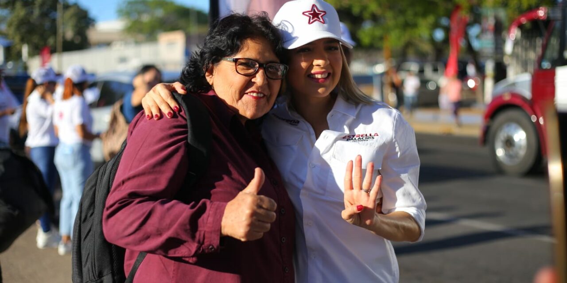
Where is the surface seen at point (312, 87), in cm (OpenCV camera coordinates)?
(12, -22, 249)

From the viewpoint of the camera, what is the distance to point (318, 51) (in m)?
2.48

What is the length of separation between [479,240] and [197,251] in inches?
207

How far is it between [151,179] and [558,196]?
1.30m

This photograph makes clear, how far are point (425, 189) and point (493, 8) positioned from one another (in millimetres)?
10077

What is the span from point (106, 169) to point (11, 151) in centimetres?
163

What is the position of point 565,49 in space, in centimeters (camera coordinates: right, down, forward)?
(453, -148, 994)

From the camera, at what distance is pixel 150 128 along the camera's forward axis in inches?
77.9

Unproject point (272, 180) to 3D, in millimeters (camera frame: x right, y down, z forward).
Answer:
(-41, 142, 2238)

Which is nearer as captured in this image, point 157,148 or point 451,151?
point 157,148

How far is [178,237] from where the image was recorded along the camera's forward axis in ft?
5.96

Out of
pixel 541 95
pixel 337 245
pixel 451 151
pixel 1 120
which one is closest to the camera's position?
pixel 337 245

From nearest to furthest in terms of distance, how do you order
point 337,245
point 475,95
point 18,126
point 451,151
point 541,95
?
point 337,245
point 18,126
point 541,95
point 451,151
point 475,95

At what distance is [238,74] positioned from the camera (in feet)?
7.17

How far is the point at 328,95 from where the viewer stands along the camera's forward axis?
2670 millimetres

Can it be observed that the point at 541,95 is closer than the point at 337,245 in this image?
No

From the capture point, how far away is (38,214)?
3.43 metres

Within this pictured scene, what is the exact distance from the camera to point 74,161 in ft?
20.0

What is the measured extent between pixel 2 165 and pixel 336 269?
200 cm

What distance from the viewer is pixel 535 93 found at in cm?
1054

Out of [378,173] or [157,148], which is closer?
[157,148]

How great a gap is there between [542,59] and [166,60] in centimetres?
1944

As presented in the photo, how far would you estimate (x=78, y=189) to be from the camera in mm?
6047
